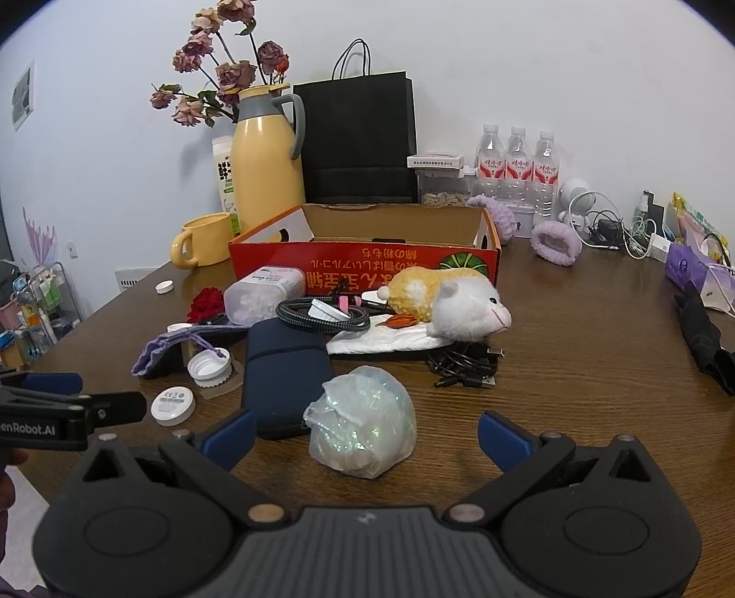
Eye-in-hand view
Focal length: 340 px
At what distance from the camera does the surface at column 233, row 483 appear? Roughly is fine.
6cm

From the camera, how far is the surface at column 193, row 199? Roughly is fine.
90cm

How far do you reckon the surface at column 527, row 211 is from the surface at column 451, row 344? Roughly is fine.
46cm

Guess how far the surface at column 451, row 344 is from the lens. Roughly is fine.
28cm

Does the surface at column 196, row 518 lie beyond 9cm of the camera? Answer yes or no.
No

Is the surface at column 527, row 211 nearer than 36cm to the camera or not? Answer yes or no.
No

